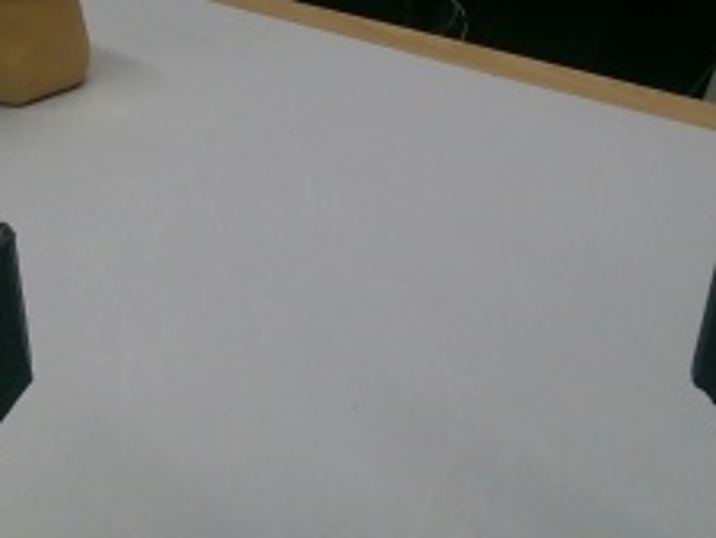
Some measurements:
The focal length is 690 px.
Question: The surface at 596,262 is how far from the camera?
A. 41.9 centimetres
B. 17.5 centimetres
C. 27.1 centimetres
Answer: C

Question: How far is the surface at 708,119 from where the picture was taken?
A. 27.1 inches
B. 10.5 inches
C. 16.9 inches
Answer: C

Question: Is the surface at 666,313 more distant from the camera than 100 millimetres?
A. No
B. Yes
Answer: B

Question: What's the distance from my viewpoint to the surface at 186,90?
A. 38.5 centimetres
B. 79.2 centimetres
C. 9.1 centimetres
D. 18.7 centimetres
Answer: A

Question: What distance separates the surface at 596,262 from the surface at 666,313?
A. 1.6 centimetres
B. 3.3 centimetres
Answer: B

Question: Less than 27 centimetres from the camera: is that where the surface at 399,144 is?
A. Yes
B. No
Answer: B

